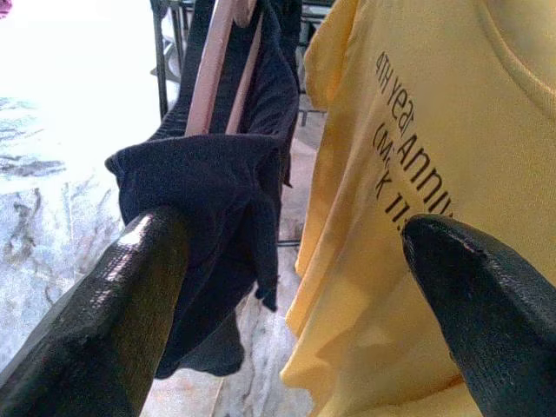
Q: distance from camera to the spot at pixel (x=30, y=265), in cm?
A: Its depth is about 86 centimeters.
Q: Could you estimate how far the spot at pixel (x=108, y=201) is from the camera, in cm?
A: Its depth is about 102 centimeters.
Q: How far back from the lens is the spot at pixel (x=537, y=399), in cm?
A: Looks like 6 centimeters.
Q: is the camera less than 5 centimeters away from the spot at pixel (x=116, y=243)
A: nope
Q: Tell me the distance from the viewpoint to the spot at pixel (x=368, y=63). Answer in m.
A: Looks like 0.36 meters.
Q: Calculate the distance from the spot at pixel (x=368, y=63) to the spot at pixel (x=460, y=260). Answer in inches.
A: Roughly 13 inches.
